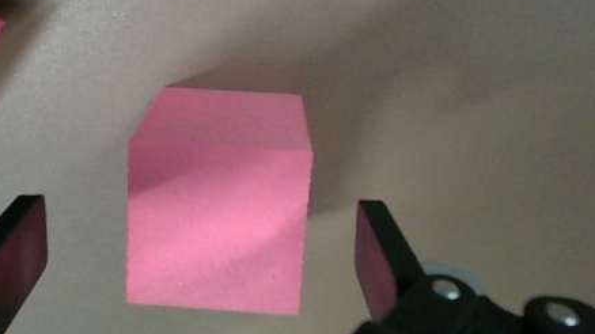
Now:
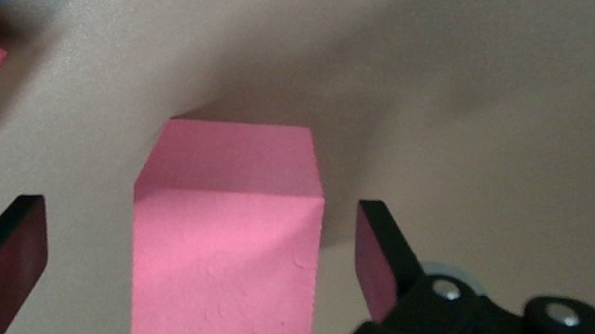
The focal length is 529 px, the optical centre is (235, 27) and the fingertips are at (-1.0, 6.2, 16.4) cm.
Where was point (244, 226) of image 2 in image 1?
[235, 181]
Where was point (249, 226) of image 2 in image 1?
[240, 180]
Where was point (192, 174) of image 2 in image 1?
[185, 133]
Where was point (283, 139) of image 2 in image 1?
[275, 105]
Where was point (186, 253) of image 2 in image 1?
[179, 207]
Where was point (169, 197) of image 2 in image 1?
[162, 154]
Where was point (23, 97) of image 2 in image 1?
[22, 66]
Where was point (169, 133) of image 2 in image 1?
[163, 100]
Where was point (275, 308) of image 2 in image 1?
[266, 262]
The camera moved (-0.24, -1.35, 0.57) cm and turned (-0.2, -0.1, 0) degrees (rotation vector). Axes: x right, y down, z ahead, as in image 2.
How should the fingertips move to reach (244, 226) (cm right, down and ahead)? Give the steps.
In image 1: (235, 181)
Lens distortion: small
Corrected for the turn = (235, 181) rotated by (0.2, 0.1, 0) degrees = (236, 179)
Shift in y = 179 - 226 = -47 px
Pixels from centre = 179 - 27 = 152 px
Depth = (focal length * move down - pixels from centre * move ahead) / shift = (529 * (-1.35) - 152 * 0.57) / (-47) = (-714.15 - 86.64) / (-47) = -800.79 / (-47) = 17.0 cm
Right of the camera = (x - centre x) * depth / focal length = (244 - 235) * 17.0 / 529 = 0.3 cm
Down from the camera = (y - centre y) * depth / focal length = (226 - 27) * 17.0 / 529 = 6.4 cm
Offset = (right, down, depth) - fingertips = (0.3, 6.4, 17.0) - (-1.0, 6.2, 16.4) = (1.3, 0.2, 0.6) cm
Is that point where the fingertips would close? maybe
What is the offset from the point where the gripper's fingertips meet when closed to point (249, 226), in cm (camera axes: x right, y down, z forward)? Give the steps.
In image 1: (240, 180)
Lens distortion: small
Corrected for the turn = (240, 180) rotated by (0.2, 0.1, 0) degrees = (241, 178)
Shift in y = 178 - 226 = -48 px
Pixels from centre = 178 - 27 = 151 px
Depth = (focal length * move down - pixels from centre * move ahead) / shift = (529 * (-1.35) - 151 * 0.57) / (-48) = (-714.15 - 86.07) / (-48) = -800.22 / (-48) = 16.7 cm
Right of the camera = (x - centre x) * depth / focal length = (249 - 235) * 16.7 / 529 = 0.4 cm
Down from the camera = (y - centre y) * depth / focal length = (226 - 27) * 16.7 / 529 = 6.3 cm
Offset = (right, down, depth) - fingertips = (0.4, 6.3, 16.7) - (-1.0, 6.2, 16.4) = (1.4, 0.1, 0.3) cm
Is that point where the fingertips would close? yes
